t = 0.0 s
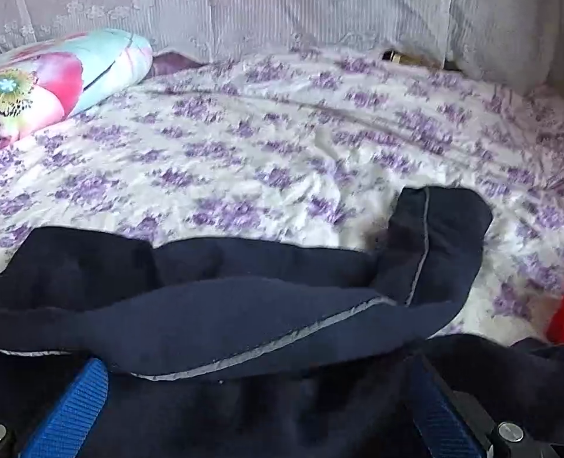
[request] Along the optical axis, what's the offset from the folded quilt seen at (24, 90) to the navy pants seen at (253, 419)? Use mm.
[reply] -243
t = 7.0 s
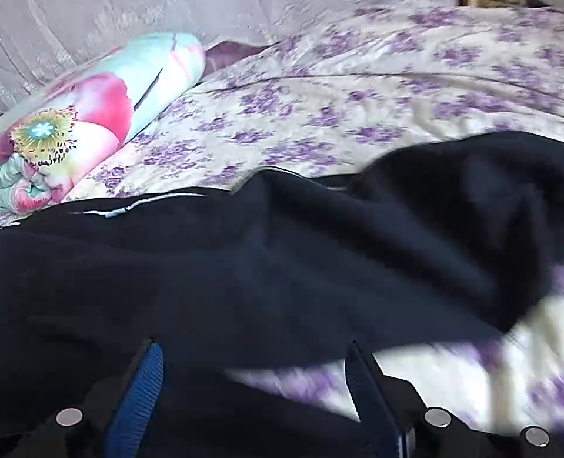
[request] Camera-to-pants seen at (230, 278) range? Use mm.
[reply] 204
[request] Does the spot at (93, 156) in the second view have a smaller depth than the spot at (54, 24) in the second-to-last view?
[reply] Yes
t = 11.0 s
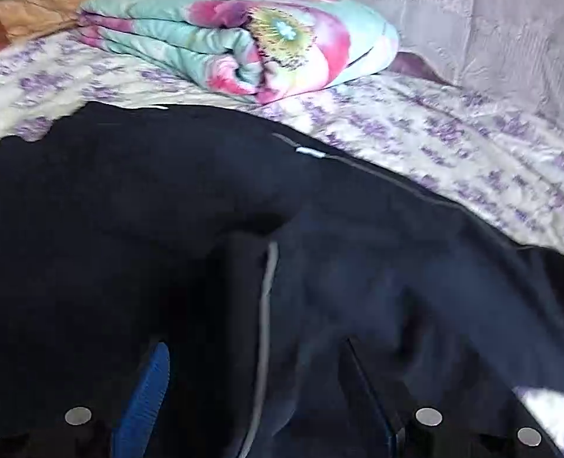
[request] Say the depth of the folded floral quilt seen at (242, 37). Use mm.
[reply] 381
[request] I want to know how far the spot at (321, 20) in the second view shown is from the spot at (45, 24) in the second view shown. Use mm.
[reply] 623
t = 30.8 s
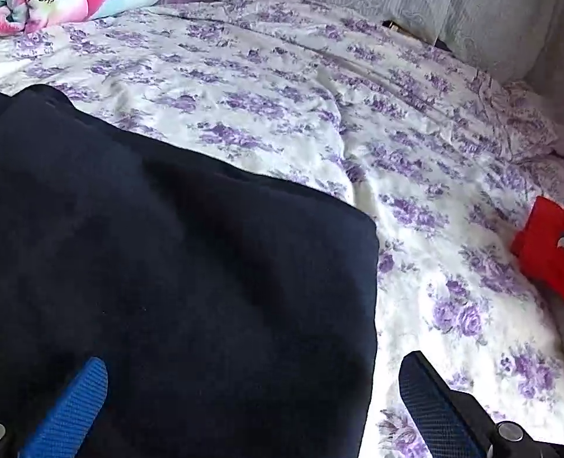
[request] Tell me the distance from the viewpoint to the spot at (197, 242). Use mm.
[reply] 141
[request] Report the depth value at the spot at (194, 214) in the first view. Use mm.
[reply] 306
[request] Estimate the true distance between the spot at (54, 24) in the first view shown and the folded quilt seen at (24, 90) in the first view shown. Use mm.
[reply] 435
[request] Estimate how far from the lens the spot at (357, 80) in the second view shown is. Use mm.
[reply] 442
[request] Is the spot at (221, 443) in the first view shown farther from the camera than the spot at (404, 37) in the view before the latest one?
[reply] No
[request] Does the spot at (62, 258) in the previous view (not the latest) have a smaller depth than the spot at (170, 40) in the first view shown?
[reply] Yes
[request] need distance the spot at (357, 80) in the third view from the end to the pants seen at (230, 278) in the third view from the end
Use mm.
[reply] 352
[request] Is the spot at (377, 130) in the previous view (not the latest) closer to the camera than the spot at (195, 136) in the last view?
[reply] No
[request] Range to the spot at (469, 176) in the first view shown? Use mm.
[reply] 454
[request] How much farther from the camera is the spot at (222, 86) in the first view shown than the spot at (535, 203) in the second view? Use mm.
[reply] 410
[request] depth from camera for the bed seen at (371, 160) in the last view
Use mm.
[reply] 336
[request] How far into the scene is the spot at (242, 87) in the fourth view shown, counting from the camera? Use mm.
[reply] 380
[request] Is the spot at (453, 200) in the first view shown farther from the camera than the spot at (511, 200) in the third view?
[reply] No
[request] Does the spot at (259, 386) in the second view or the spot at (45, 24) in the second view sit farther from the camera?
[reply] spot at (45, 24) in the second view
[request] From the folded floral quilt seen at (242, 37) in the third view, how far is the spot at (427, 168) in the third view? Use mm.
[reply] 271
